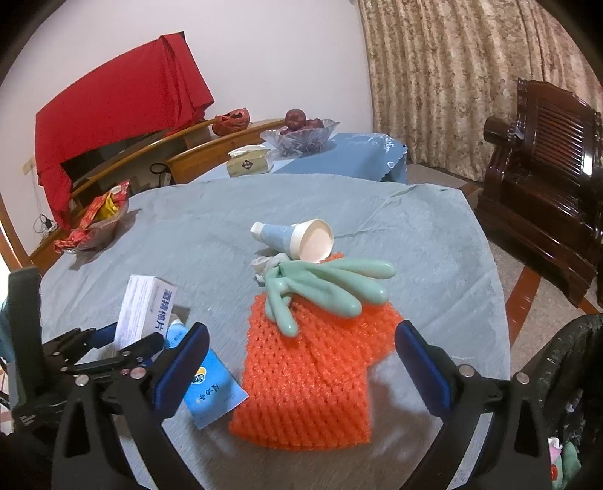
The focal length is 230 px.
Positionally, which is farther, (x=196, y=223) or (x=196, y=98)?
(x=196, y=98)

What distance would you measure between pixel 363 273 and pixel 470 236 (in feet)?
0.577

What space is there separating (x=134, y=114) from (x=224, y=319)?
142.3cm

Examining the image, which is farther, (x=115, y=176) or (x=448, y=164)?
(x=448, y=164)

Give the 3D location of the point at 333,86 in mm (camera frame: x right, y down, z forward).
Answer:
(297, -1605, 1729)

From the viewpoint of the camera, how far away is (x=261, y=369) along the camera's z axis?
0.159 meters

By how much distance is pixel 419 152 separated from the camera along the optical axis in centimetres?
187.7

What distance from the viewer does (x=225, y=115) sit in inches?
47.63

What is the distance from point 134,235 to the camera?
47.1 centimetres

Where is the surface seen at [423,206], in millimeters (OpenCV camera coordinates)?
(193, -80, 325)

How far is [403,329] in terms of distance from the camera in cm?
9.8

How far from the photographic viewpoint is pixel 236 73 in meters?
1.282

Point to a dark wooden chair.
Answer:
(543, 158)

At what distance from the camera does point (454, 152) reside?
5.138ft

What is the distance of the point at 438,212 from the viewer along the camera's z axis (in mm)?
301

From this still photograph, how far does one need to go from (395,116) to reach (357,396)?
2.489 m

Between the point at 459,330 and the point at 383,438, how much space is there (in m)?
0.106

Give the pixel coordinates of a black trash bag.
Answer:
(565,377)

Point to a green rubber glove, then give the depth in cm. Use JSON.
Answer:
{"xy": [323, 283], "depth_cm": 16.4}

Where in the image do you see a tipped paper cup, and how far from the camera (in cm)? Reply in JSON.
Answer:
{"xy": [297, 237], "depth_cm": 22.9}

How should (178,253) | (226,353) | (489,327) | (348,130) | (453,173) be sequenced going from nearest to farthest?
1. (489,327)
2. (226,353)
3. (178,253)
4. (453,173)
5. (348,130)

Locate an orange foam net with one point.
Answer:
(312,369)
